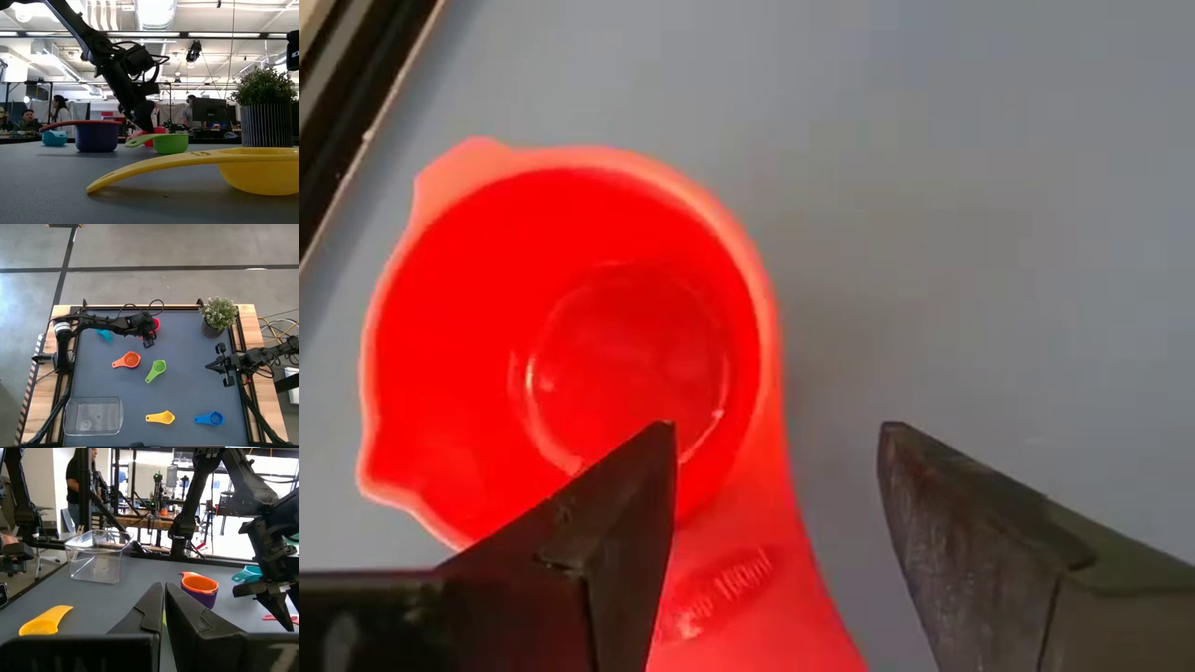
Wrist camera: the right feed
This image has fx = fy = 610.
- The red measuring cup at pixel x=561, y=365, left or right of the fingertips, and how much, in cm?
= left 4.6
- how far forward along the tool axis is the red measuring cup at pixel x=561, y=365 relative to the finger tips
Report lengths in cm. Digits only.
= 2.7
